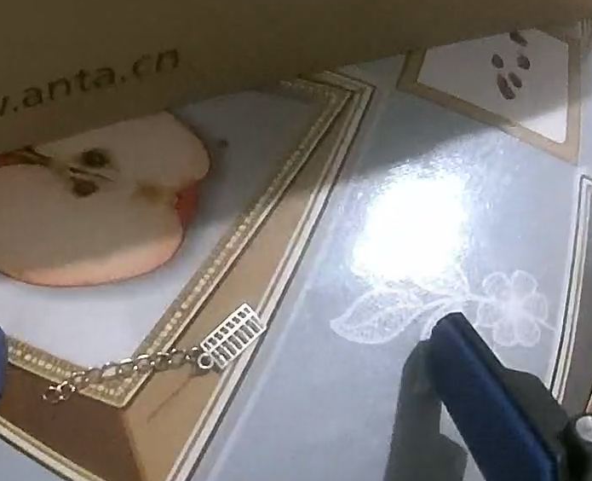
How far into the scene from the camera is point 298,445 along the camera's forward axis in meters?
0.112

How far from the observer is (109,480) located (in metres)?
0.102

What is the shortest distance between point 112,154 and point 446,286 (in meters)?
0.097

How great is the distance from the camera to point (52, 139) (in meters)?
0.134

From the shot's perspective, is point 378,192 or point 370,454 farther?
point 378,192

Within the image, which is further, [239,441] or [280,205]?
[280,205]

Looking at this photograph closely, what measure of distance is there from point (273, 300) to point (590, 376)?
0.300 feet

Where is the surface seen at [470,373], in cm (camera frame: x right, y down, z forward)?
(3.6, 2.7, 10.0)

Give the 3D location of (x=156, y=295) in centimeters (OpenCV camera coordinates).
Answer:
(-3.3, 1.4, 12.2)

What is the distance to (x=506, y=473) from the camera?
8.2 centimetres

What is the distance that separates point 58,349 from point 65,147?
5.8 centimetres

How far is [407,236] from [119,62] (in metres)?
0.087

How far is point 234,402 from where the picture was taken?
0.374 ft

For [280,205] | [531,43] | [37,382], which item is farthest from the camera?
[531,43]

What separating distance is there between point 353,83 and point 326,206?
0.148ft

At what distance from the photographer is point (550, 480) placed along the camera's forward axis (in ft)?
0.229

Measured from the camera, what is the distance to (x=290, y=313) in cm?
12.5

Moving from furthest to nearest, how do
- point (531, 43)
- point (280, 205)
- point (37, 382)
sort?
point (531, 43), point (280, 205), point (37, 382)

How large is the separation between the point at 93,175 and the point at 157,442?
0.072 metres

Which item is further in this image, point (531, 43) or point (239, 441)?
point (531, 43)

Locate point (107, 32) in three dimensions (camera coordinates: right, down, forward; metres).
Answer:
(-0.043, -0.048, 0.108)

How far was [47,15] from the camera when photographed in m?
0.096

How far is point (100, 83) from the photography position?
122mm
